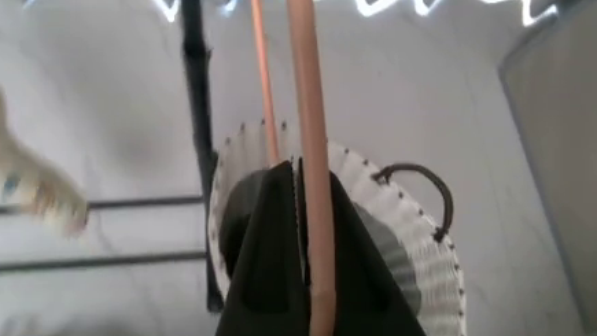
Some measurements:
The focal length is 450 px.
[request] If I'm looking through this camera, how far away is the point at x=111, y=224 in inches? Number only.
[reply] 41.8
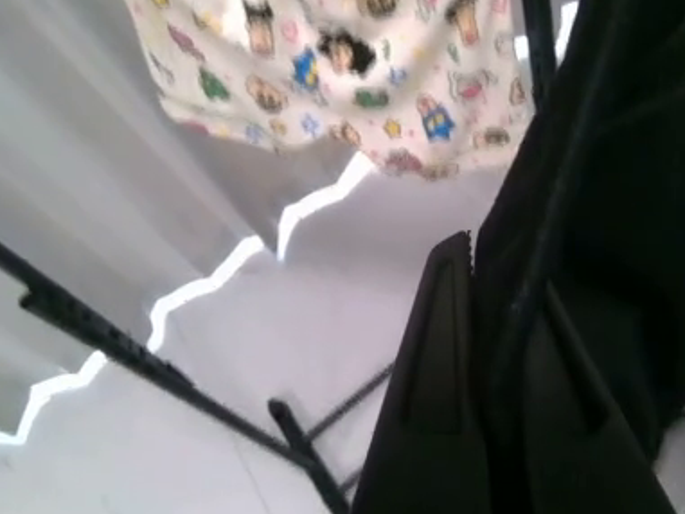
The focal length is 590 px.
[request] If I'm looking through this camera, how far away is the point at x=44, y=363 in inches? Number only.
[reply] 62.5
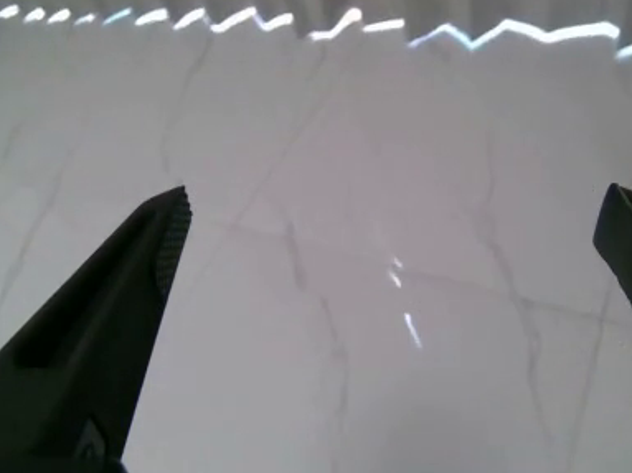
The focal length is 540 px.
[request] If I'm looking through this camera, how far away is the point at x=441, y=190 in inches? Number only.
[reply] 44.1
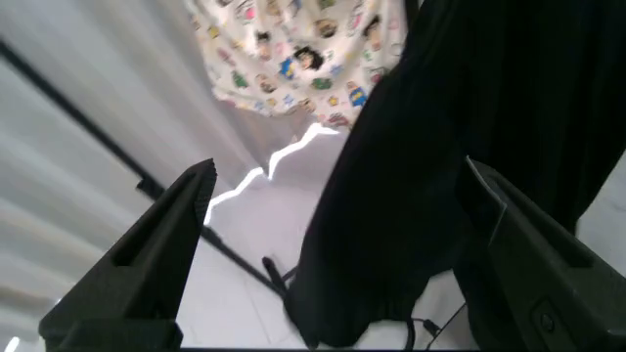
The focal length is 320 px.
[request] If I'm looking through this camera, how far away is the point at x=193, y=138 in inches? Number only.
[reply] 54.3
